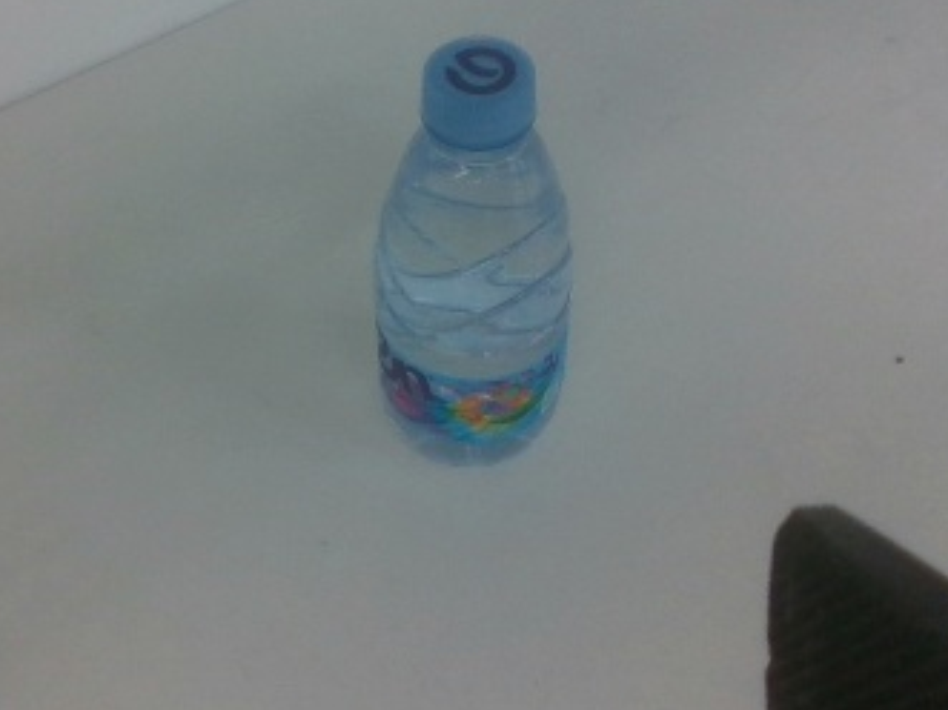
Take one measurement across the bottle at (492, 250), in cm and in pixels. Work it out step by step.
Real size ≈ 6.0 cm
Endpoints: (376, 250), (568, 250)
Size in pixels = 568 − 376 = 192 px
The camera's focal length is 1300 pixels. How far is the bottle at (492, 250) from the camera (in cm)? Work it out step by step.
Distance from the camera = focal length × real size ÷ size in pixels = 1300 × 6.0 ÷ 192 = 40.6 cm
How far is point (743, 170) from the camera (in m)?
0.549
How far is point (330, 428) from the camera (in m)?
0.481
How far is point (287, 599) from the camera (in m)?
0.436
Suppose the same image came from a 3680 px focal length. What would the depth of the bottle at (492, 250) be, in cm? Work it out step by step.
Distance from the camera = focal length × real size ÷ size in pixels = 3680 × 6.0 ÷ 192 = 115.0 cm
